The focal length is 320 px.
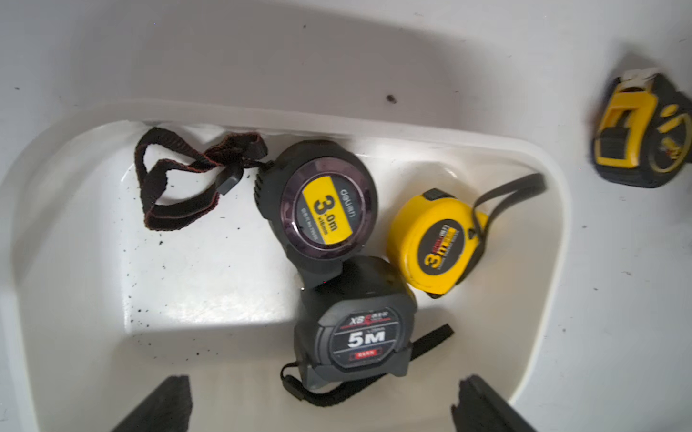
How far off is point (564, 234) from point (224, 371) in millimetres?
204

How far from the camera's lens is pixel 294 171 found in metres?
0.147

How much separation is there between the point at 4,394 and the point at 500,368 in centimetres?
28.5

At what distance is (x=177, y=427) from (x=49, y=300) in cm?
8.1

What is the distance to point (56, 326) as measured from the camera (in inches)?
4.92

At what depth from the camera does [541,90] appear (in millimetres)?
227

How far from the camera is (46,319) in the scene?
0.386 ft

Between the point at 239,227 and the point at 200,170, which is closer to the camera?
the point at 200,170

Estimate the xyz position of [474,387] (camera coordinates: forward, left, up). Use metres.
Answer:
(0.092, -0.035, -0.044)

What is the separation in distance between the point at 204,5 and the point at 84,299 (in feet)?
0.476

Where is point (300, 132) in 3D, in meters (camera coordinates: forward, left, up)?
(0.122, 0.018, 0.030)

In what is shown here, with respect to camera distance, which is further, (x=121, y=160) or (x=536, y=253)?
(x=536, y=253)

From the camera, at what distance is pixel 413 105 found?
20.0 centimetres

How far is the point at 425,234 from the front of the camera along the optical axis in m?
0.191

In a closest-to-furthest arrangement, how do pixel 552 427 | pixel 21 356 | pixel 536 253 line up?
pixel 21 356 < pixel 536 253 < pixel 552 427

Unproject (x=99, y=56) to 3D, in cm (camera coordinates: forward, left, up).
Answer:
(14.2, 11.6, 7.0)

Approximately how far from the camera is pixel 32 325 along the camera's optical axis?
0.359ft

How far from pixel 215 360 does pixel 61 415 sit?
80mm

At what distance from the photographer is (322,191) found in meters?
0.154

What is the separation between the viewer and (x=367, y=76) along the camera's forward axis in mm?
186

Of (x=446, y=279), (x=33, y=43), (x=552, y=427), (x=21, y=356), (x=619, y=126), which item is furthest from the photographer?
(x=552, y=427)

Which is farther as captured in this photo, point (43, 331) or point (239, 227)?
point (239, 227)

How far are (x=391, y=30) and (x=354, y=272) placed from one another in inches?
5.14
